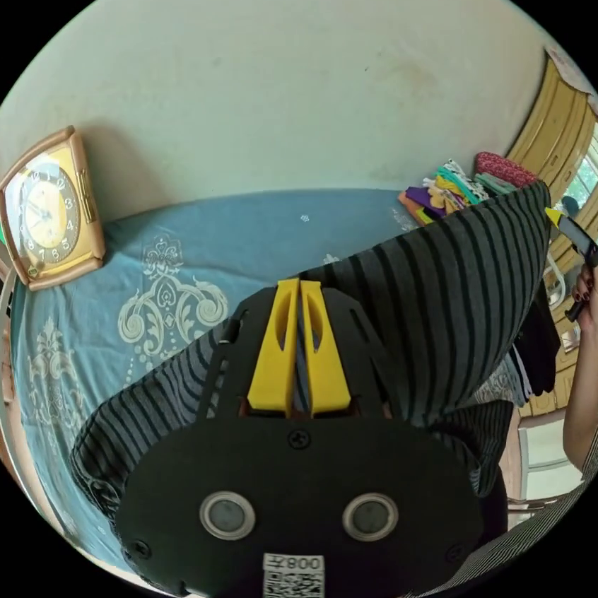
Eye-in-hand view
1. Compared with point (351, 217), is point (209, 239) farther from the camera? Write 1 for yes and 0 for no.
0
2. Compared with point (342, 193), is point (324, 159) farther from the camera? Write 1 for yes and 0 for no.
0
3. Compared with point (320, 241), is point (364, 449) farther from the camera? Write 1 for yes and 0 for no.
0
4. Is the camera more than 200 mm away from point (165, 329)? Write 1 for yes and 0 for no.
1
